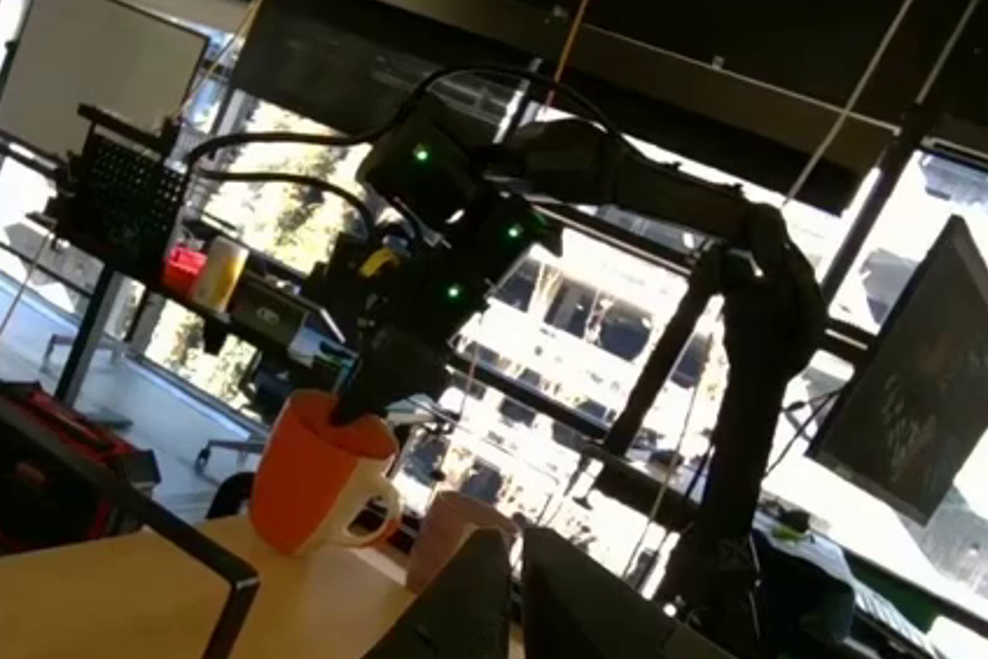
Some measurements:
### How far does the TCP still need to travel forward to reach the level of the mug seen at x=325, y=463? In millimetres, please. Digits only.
406

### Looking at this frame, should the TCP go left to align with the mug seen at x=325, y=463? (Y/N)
Y

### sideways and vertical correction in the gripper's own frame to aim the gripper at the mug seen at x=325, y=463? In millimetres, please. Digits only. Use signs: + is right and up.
[-93, -158]

